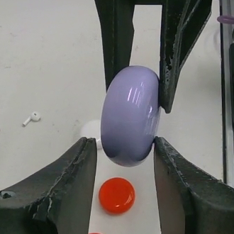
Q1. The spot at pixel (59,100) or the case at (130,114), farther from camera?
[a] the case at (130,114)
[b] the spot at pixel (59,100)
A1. b

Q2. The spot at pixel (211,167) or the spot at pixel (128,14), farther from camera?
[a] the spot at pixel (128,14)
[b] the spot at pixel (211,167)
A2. b

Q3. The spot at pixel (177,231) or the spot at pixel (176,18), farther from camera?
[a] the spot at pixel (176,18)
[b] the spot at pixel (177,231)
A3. a

